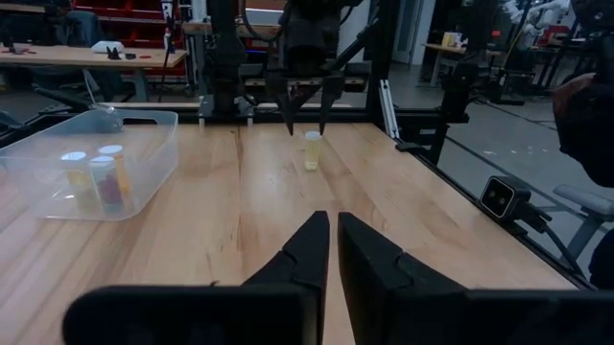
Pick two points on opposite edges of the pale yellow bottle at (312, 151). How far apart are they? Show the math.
True size ≈ 6.7 cm
Edges: (312, 170), (313, 131)
Size in the image = √((313 − 312)² + (170 − 131)²) = 39 px
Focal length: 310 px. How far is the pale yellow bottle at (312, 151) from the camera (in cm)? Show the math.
Distance = focal length × true size / size in the image = 310 × 6.7 / 39 = 53.3 cm
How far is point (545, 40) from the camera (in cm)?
412.2
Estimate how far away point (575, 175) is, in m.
2.361
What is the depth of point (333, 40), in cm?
39.2
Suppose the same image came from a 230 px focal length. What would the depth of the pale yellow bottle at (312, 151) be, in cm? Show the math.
Distance = focal length × true size / size in the image = 230 × 6.7 / 39 = 39.5 cm
